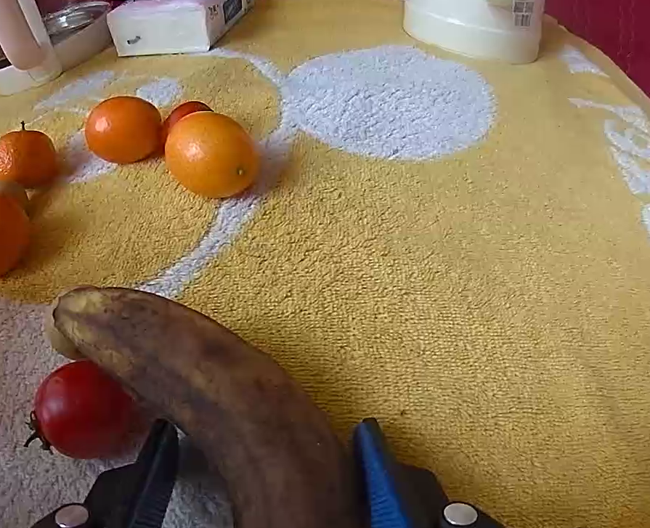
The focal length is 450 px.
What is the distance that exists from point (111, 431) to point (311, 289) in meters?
0.084

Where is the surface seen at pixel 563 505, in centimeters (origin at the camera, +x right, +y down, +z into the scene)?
(7.4, 6.8, 10.5)

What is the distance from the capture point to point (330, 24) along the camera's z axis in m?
0.364

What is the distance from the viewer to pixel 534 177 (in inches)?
8.23

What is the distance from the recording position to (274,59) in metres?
0.303

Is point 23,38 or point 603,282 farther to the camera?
point 23,38

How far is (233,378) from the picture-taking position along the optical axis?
0.101 metres

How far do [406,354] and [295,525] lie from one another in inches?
2.82

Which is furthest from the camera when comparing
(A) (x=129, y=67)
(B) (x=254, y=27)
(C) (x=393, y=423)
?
(B) (x=254, y=27)

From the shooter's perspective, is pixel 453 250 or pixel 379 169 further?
pixel 379 169

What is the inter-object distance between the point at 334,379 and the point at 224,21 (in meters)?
0.331

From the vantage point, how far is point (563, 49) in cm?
35.3

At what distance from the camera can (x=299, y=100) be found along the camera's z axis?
253 millimetres

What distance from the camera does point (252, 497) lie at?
0.290 ft

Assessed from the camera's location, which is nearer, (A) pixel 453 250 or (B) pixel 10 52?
(A) pixel 453 250

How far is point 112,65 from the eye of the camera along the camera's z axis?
0.328 meters

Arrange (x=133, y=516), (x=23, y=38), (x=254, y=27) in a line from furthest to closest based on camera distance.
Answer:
(x=254, y=27), (x=23, y=38), (x=133, y=516)

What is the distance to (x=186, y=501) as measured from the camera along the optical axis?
0.352ft

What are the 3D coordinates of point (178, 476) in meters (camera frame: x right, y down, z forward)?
(-0.041, 0.061, 0.112)

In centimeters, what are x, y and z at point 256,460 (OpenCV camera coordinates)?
(-1.5, 4.3, 9.2)

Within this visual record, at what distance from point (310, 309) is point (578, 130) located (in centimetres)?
22.1

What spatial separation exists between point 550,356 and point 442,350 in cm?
4.1

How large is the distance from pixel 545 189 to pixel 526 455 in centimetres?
13.5
